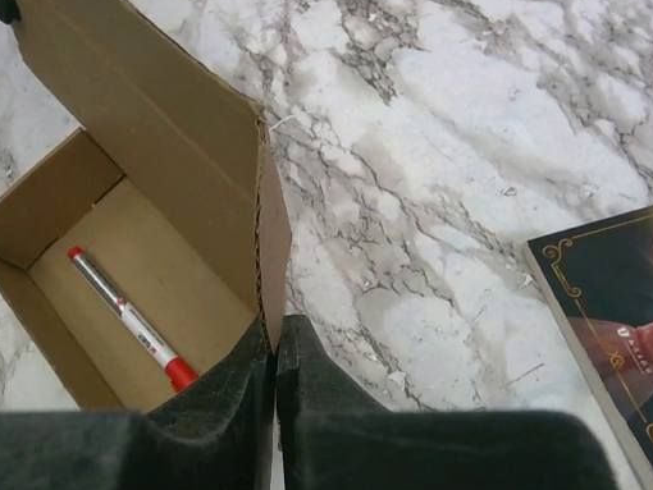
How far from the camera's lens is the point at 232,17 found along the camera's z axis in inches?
16.37

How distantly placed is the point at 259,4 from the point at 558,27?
23.2cm

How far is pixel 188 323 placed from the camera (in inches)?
10.97

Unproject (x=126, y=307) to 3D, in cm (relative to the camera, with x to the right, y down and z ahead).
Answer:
(-11.4, 3.6, 28.0)

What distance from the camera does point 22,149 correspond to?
0.373 meters

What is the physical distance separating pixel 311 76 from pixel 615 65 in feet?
0.677

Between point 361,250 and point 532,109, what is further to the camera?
point 532,109

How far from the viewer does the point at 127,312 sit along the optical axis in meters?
0.278

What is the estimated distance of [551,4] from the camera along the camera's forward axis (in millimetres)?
382

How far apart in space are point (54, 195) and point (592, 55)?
362mm

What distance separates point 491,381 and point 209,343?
0.150 m

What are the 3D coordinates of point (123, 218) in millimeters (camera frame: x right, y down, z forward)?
(-126, -17, 307)

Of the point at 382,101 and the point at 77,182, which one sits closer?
the point at 77,182

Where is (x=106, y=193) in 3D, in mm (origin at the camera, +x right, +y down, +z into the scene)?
(-140, -33, 315)

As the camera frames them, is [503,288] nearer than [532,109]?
Yes

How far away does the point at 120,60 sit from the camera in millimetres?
169

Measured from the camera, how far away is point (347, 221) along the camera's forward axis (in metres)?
0.312

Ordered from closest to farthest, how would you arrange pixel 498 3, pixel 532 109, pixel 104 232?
1. pixel 104 232
2. pixel 532 109
3. pixel 498 3

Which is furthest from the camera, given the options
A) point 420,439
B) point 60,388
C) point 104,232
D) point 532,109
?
point 532,109

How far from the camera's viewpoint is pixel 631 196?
0.984 feet

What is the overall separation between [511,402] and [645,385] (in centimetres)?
6.0

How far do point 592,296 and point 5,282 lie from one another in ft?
1.033

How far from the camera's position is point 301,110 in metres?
0.359
